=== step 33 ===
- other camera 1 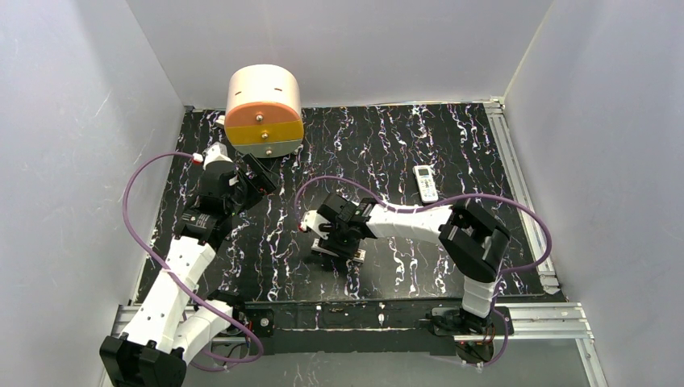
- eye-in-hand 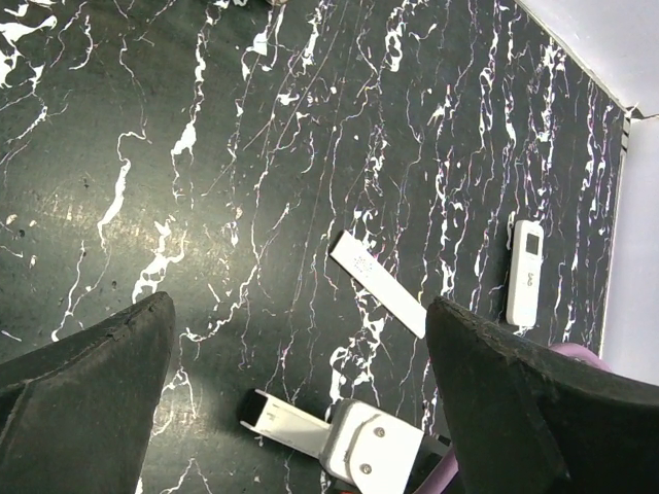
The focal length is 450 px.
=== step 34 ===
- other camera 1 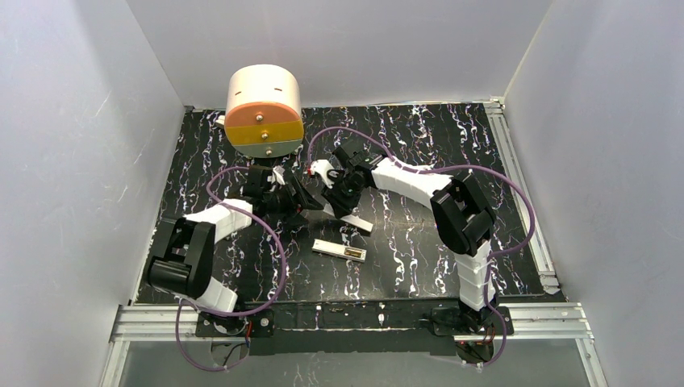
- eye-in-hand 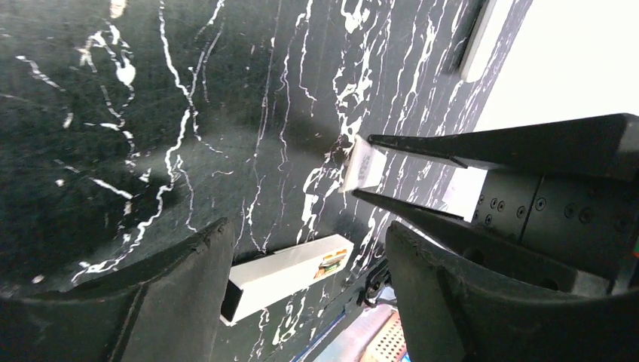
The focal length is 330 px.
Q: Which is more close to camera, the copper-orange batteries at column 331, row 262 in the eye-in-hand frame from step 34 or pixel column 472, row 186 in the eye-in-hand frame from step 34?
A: The copper-orange batteries at column 331, row 262 in the eye-in-hand frame from step 34
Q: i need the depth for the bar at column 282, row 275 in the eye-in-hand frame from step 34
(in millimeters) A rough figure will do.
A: 223 millimeters
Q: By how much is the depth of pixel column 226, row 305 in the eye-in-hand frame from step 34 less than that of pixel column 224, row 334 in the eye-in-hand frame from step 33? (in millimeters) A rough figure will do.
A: 151 millimeters
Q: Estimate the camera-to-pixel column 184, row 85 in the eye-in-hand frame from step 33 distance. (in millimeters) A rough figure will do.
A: 330 millimeters
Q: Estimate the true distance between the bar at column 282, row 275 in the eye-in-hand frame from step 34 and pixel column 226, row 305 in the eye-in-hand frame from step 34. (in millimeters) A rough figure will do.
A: 43 millimeters
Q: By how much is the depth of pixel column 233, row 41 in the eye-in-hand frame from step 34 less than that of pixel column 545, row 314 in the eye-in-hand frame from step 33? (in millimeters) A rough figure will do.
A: 497 millimeters
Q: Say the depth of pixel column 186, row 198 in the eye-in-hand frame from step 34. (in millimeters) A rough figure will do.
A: 155 millimeters
